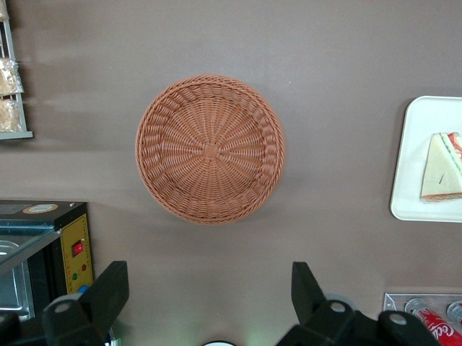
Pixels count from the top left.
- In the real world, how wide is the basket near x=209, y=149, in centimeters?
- Just about 29 cm.
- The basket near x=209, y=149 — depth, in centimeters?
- It's 59 cm away.
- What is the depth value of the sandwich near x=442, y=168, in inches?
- It's roughly 22 in from the lens.
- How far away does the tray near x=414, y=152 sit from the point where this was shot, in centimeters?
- 59 cm, roughly.
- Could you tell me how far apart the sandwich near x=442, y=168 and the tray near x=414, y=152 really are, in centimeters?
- I'd say 6 cm.
